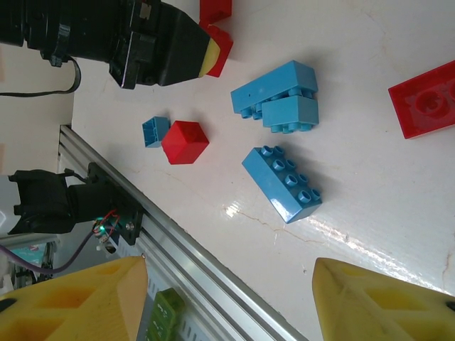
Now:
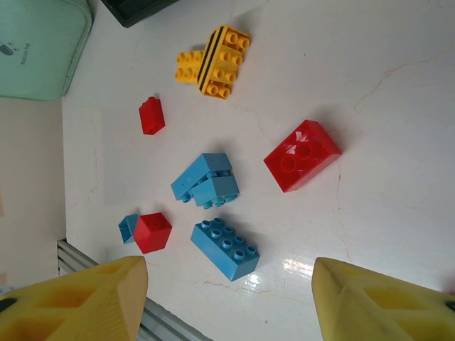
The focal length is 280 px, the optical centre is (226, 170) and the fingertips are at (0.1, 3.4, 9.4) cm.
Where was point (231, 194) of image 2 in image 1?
[310, 122]
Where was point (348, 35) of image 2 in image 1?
out of view
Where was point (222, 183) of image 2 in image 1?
[305, 106]
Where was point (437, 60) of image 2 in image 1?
out of view
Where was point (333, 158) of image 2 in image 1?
out of view
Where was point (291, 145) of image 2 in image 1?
[445, 79]
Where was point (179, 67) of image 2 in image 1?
out of view
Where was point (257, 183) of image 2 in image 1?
[348, 117]
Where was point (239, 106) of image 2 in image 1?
[360, 7]
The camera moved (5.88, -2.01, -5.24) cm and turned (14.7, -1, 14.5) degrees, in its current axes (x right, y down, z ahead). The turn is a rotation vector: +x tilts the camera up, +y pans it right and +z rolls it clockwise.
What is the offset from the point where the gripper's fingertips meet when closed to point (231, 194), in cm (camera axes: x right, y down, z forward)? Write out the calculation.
Match in image 1: (310, 122)
Lens distortion: small
Without the rotation = (310, 122) rotated by (-14.7, 1, -14.5) degrees = (308, 174)
Shift in x = 308 − 231 = 77 px
Pixels from centre = 308 − 226 = 82 px
Depth = (focal length × move right − pixels from centre × move ahead) ÷ shift = (280 × 5.88 − 82 × (-5.24)) ÷ 77 = (1646.4 − (-429.68)) ÷ 77 = 2076.08 ÷ 77 = 27.0 cm
Right of the camera = (x − centre x) × depth ÷ focal length = (231 − 226) × 27.0 ÷ 280 = 0.5 cm
Down from the camera = (y − centre y) × depth ÷ focal length = (194 − 170) × 27.0 ÷ 280 = 2.3 cm
From the fingertips = (right, down, depth) − fingertips = (0.5, 2.3, 27.0) − (0.1, 3.4, 9.4) = (0.4, -1.1, 17.6) cm
Would closing now pinch that exact spot? no
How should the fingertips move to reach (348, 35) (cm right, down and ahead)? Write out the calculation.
Match in image 1: out of view, so can't triangulate
Depth ≈ 19.6 cm
Right of the camera ≈ 8.7 cm
Down from the camera ≈ -9.6 cm
From the fingertips = (right, down, depth) − fingertips = (8.7, -9.6, 19.6) − (0.1, 3.4, 9.4) = (8.6, -13.0, 10.2) cm
Would closing now pinch that exact spot? no
